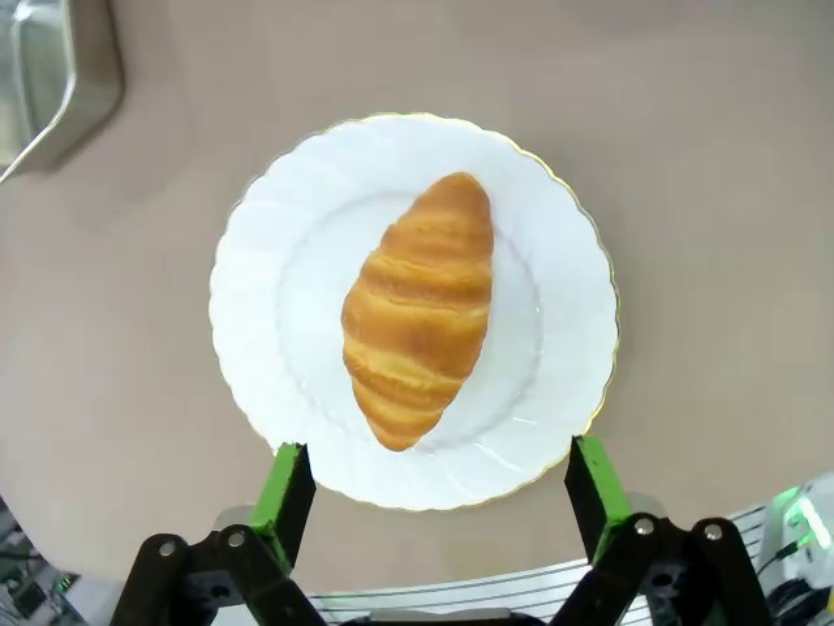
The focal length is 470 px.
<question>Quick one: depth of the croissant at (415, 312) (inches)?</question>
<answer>Approx. 7.9 in.</answer>
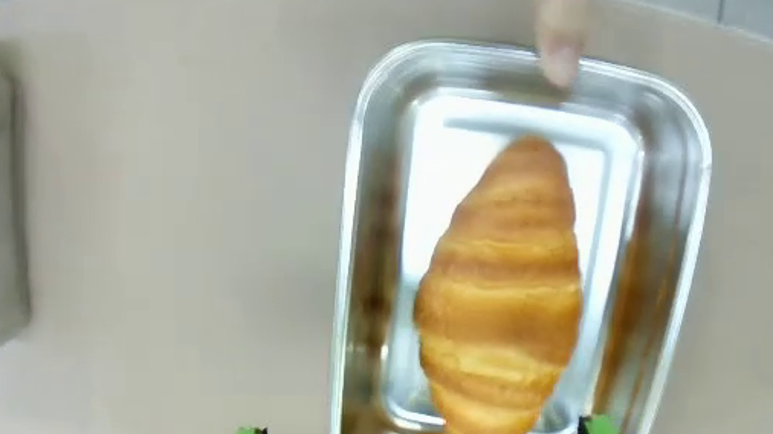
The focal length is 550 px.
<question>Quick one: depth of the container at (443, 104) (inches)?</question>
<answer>Approx. 8.8 in.</answer>
